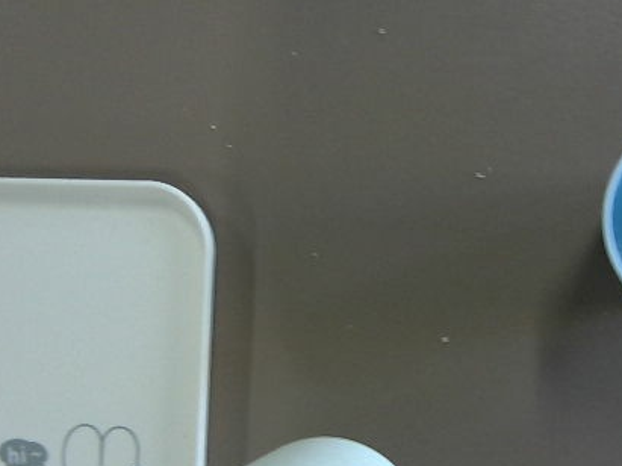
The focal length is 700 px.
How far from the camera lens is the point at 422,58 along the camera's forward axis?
328 mm

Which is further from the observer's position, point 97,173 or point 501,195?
point 97,173

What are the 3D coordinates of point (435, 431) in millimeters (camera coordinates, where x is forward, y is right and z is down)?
(313, 56, 91)

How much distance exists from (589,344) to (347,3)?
19.6 centimetres

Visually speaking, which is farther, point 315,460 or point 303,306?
point 303,306

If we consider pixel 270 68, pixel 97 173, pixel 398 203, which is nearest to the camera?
pixel 398 203

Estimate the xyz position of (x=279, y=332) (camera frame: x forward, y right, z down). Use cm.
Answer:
(33.8, -1.5, 4.8)

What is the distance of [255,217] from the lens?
34.7 cm

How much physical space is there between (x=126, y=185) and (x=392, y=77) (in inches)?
5.59

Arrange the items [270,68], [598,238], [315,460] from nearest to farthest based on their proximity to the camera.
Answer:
[315,460]
[598,238]
[270,68]

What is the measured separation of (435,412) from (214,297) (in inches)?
4.74

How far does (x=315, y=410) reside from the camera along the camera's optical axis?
0.330m

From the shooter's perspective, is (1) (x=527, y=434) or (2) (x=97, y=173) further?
(2) (x=97, y=173)

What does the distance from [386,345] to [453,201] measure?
7.4 centimetres

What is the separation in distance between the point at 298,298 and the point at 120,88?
145mm

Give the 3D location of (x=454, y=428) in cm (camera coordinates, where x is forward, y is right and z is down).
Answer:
(31.1, 6.5, 8.9)

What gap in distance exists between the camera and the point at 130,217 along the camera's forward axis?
0.364 m

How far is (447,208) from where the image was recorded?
320mm

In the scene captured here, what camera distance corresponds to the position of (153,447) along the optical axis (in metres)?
0.351

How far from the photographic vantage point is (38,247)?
1.240 ft

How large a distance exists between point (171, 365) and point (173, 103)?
13.1cm

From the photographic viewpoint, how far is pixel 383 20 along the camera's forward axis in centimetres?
33.5

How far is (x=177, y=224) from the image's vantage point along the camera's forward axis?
35.5 centimetres
